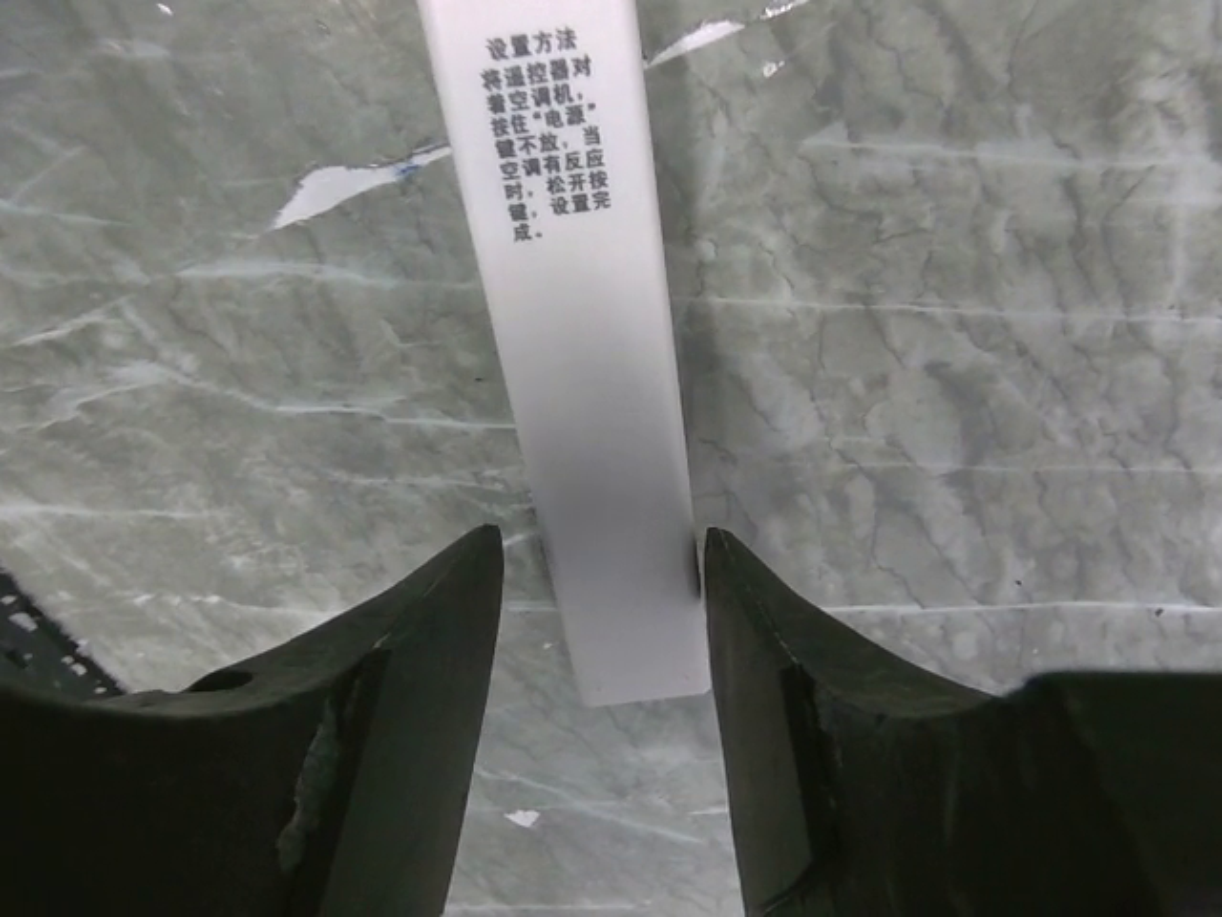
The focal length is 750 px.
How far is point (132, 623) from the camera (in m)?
0.18
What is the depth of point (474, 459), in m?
0.16
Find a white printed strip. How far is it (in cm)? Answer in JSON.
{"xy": [541, 77], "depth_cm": 10.1}
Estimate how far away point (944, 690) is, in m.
0.07
